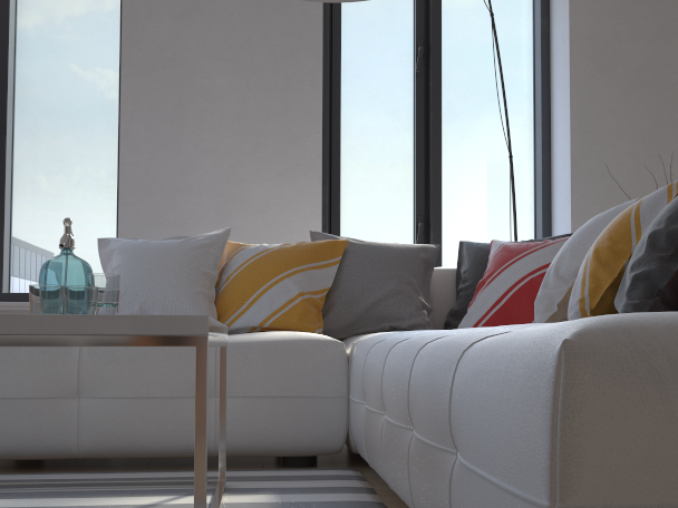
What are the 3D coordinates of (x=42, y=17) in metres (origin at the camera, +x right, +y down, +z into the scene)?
(-1.59, -1.27, 5.45)

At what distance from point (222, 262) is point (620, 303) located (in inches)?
79.1

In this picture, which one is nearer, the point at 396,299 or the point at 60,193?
the point at 396,299

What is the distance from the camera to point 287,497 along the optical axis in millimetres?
2467

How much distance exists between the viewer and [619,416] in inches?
38.7

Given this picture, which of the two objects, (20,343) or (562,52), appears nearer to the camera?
(20,343)

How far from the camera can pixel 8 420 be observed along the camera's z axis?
3.01m

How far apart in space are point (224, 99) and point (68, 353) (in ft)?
7.40

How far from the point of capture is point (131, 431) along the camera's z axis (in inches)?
120

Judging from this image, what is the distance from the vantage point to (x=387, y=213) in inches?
217

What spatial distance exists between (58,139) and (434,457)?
426 centimetres

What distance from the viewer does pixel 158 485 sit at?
2.65 meters

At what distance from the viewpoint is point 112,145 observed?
542cm

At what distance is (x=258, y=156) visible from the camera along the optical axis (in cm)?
501

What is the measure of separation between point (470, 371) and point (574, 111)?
4.05 m

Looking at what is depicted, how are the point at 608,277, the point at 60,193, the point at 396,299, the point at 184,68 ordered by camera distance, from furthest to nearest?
the point at 60,193 → the point at 184,68 → the point at 396,299 → the point at 608,277

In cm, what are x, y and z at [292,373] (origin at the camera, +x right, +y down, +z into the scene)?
(-14, 38, 309)

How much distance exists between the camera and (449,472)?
4.86 feet

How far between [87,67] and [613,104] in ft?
9.28

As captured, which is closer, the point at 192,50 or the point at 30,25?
the point at 192,50

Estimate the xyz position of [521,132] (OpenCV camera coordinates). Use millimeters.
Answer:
(1040, -695, 5616)

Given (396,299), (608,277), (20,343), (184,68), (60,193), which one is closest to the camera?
(20,343)

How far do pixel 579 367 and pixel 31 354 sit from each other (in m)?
2.37
